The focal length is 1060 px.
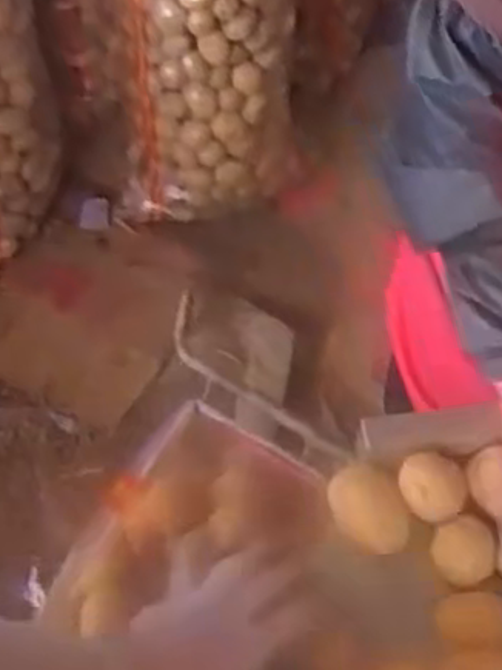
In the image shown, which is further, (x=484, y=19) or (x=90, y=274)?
(x=90, y=274)

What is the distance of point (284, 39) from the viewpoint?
1.46m

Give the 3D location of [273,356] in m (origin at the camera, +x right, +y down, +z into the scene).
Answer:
(0.034, 0.033, 1.638)

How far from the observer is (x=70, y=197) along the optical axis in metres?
1.75

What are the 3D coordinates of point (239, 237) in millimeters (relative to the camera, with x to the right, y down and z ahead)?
(-19, -159, 1724)

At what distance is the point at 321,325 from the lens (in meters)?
1.70

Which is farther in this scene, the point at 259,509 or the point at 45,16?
the point at 45,16

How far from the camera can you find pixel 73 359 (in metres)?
1.64

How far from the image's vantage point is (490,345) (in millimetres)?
739

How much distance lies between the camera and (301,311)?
169.6 cm

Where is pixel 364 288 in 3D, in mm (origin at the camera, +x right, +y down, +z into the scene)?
(177, -73, 1657)

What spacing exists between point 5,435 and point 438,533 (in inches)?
37.29

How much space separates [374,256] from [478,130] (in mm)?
1016

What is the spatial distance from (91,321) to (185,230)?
8.87 inches

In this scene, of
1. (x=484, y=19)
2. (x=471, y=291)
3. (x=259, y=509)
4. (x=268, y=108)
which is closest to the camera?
(x=484, y=19)

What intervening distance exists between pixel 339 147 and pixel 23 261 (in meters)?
0.54

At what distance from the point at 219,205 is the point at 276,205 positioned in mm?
166

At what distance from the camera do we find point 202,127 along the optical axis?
154.2 centimetres

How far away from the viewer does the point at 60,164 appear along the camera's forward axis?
175.0 centimetres

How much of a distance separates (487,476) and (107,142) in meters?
1.10

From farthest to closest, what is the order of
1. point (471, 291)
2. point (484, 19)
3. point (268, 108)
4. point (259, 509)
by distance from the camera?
point (268, 108) > point (259, 509) > point (471, 291) > point (484, 19)

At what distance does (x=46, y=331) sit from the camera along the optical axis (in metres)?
1.64
